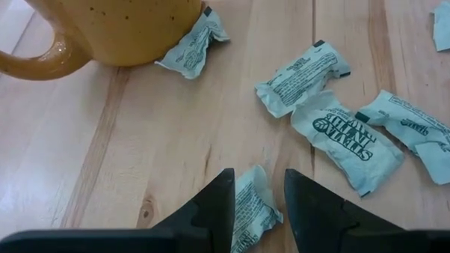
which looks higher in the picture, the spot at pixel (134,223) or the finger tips The finger tips
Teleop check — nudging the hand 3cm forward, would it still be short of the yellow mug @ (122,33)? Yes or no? Yes
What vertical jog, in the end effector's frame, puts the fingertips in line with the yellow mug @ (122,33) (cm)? Up: 6.4cm
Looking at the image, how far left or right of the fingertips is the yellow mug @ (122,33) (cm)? Left: 7.6cm
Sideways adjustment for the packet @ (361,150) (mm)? Right: 49mm
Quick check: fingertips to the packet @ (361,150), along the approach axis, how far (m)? Around 0.011m
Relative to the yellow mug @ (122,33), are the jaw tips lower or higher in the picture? Lower
